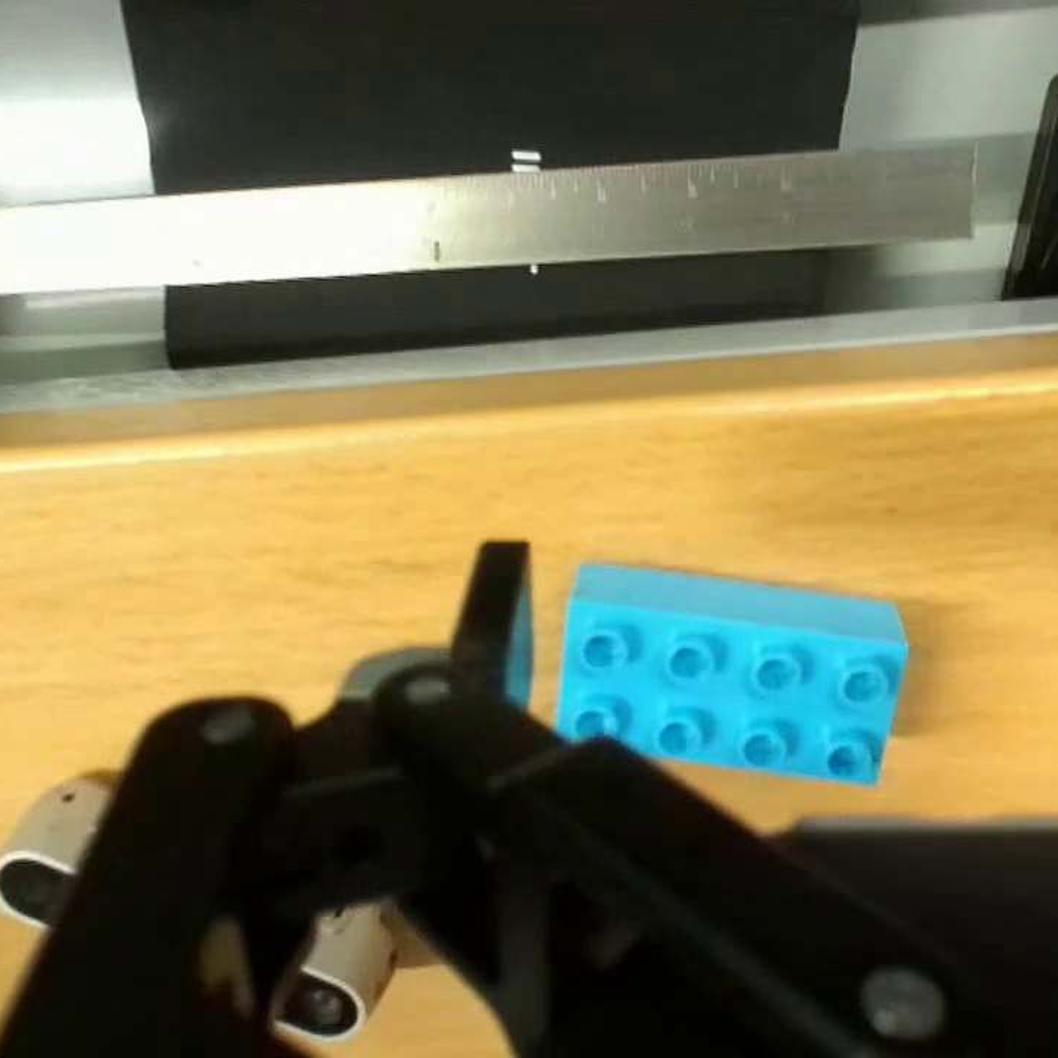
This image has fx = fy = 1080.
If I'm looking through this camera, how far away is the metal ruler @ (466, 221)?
Roughly 12.1 inches
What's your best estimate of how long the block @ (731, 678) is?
Roughly 2.6 inches
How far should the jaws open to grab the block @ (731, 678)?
Roughly 1.5 inches
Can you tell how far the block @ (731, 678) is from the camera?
Roughly 8.2 inches
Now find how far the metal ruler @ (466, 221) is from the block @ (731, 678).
Roughly 6.6 inches
